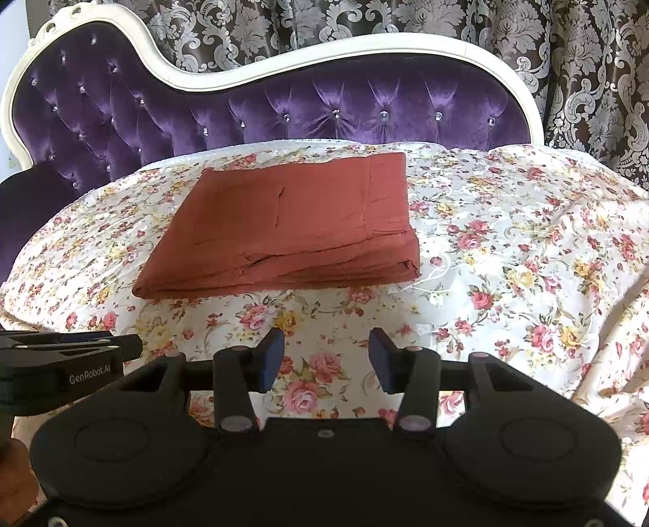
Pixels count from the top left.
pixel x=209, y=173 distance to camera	44 cm
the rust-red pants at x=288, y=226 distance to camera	31 cm
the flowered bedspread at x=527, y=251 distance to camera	28 cm
